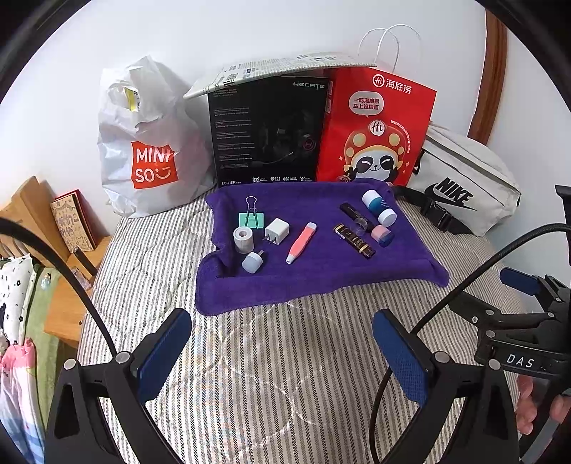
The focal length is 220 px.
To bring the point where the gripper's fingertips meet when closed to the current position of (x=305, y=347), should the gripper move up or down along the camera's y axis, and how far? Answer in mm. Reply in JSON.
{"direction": "down", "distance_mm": 87}

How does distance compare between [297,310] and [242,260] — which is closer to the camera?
[297,310]

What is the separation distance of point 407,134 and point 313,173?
0.227 metres

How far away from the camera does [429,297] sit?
0.289 metres

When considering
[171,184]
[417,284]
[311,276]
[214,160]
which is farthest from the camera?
[214,160]

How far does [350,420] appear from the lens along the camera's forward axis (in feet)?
0.596

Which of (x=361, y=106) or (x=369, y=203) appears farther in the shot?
(x=369, y=203)

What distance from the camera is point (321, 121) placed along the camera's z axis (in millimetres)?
353

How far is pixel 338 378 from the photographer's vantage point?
0.717 feet

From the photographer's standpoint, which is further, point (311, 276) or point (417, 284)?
point (417, 284)

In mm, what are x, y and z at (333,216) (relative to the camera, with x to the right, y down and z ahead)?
(94, -58, 393)

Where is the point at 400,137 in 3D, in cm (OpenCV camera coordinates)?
(24.4, -22.7, 36.1)

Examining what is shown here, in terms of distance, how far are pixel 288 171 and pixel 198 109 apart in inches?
8.66

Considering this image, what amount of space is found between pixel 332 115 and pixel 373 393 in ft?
1.406

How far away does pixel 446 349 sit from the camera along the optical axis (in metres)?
0.227

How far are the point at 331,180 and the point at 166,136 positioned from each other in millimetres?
324

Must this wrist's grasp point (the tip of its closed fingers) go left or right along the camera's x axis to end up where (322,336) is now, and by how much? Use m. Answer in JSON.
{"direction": "right", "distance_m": 0.050}

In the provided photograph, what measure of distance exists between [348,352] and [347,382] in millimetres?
39

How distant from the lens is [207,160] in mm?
390

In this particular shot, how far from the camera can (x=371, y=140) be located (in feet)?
1.207

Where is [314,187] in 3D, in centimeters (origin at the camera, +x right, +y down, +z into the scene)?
(6.2, -11.6, 40.8)

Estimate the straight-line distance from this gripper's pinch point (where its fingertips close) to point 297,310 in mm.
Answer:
157

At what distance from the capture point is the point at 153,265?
0.313 metres

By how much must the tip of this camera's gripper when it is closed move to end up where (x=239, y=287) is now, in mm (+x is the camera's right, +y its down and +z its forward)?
(-51, 14, 131)

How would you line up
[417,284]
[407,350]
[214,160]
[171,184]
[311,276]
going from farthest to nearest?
[214,160]
[171,184]
[417,284]
[311,276]
[407,350]

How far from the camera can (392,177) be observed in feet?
1.441

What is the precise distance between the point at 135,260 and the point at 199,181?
194 mm
